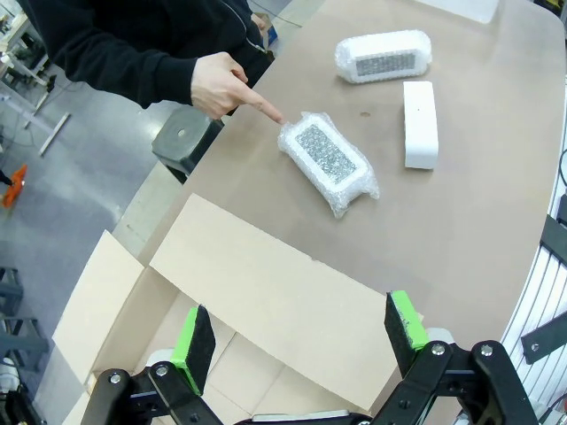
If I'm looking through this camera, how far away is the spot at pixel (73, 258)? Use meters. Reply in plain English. From where the picture was taken, the spot at pixel (73, 258) is about 1.81 m away.
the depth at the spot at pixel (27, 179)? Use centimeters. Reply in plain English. The estimated depth of the spot at pixel (27, 179) from the camera is 230 cm.
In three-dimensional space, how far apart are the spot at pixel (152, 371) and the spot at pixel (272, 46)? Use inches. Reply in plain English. The real-world distance between the spot at pixel (152, 371) and the spot at pixel (272, 46) is approximately 86 in.
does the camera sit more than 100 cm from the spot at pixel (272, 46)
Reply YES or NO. YES.
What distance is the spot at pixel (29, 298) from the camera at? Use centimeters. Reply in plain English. From the viewpoint of this photo, the spot at pixel (29, 298) is 184 cm away.
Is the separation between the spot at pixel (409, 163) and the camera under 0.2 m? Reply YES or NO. NO.
